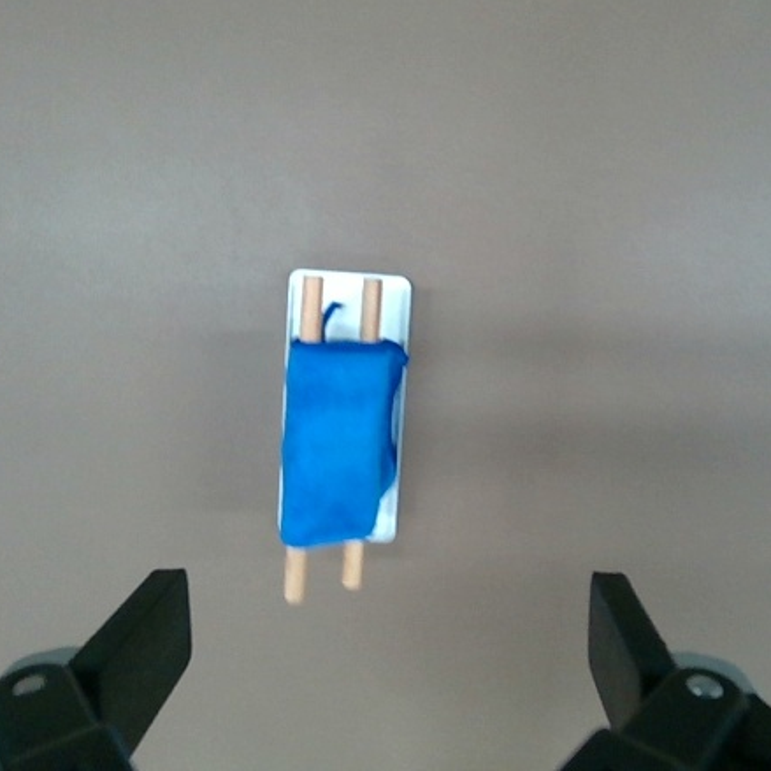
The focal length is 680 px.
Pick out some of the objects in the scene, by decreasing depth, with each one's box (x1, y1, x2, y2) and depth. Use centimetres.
1. white rectangular tray: [285, 269, 413, 543]; 54.0 cm
2. wooden stick: [342, 279, 383, 590]; 50.1 cm
3. blue cloth: [281, 341, 407, 548]; 49.7 cm
4. wooden stick: [285, 276, 323, 604]; 47.6 cm

